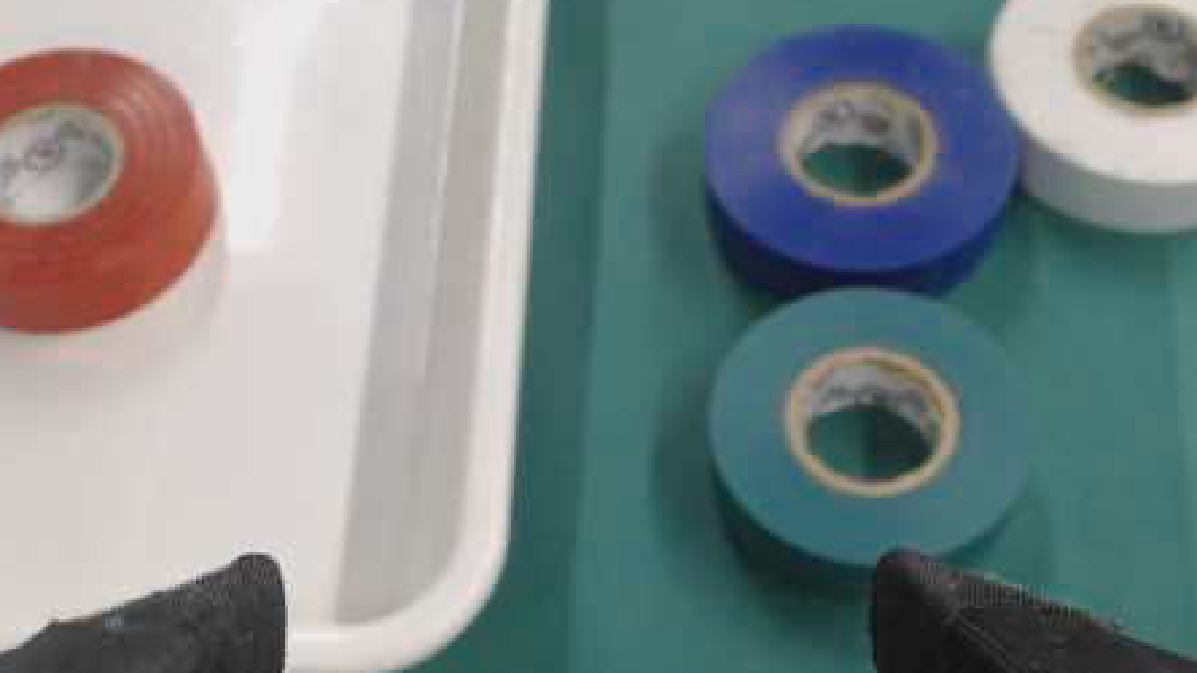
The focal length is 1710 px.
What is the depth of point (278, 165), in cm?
44.3
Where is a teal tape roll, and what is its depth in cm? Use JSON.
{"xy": [840, 351], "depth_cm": 38.8}
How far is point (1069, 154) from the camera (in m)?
0.409
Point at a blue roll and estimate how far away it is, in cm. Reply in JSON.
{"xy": [854, 84], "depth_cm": 42.3}
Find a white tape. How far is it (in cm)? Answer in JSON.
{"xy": [1152, 76], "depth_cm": 44.2}
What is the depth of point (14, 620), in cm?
38.5
